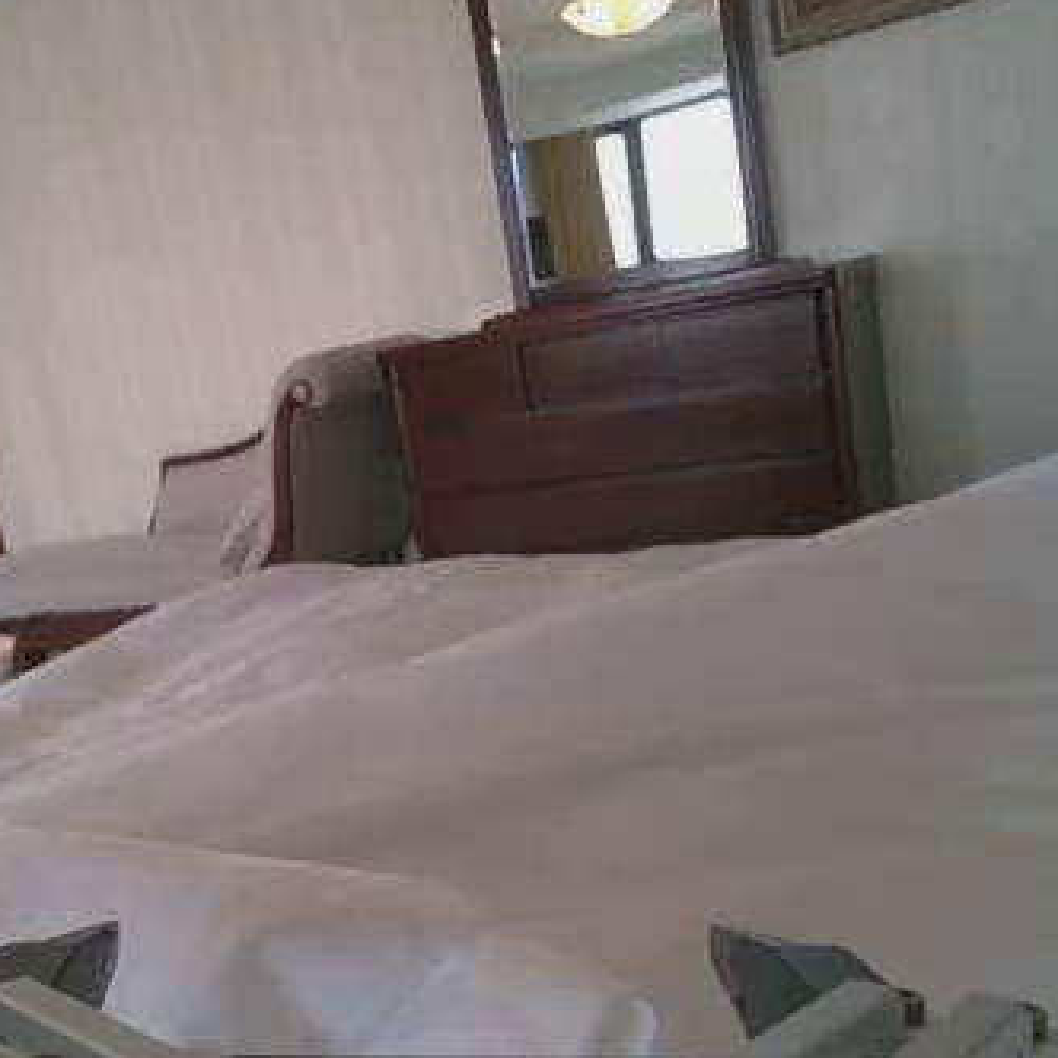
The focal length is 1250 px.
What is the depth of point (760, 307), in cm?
273.0
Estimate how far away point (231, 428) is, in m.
4.119
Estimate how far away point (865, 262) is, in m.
2.938
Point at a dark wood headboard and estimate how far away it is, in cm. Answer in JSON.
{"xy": [702, 412], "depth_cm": 286.1}
